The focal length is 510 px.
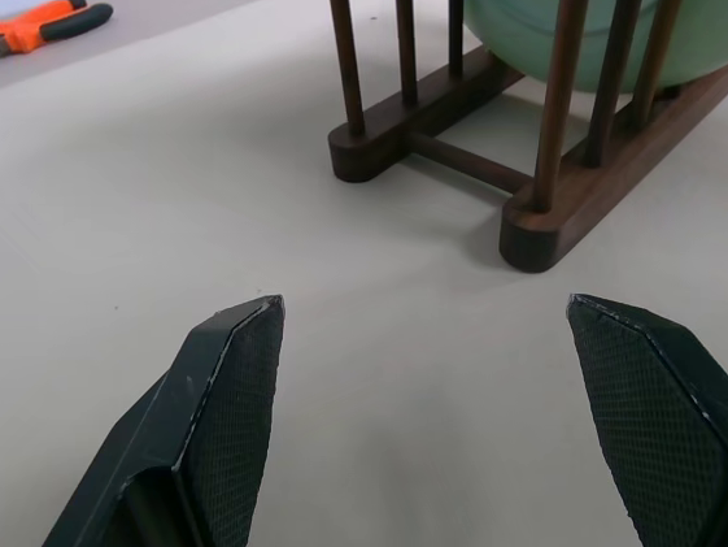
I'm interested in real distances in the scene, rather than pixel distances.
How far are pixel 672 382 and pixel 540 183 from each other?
0.117 meters

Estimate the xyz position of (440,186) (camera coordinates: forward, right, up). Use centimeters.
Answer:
(23.1, 3.5, 3.9)

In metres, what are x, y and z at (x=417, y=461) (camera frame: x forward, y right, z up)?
(0.133, 0.014, -0.049)

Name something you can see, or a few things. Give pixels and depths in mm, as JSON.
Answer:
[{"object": "wooden dish rack", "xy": [530, 226], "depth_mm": 175}, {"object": "green plate", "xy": [692, 21], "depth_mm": 183}]

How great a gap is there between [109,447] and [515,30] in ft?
0.779

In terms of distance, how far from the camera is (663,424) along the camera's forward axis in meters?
0.070

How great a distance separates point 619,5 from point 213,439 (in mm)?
172

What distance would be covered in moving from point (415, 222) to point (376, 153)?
0.043 m

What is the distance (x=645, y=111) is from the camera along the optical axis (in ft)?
0.674

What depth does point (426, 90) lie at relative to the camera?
25.9 cm

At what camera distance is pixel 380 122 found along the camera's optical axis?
0.239 m

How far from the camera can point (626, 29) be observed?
0.525 ft

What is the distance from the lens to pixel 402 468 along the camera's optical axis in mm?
132

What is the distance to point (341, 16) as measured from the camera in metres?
0.200

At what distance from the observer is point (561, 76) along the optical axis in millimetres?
148

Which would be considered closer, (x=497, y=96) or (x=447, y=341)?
(x=447, y=341)

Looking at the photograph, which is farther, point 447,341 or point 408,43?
point 408,43
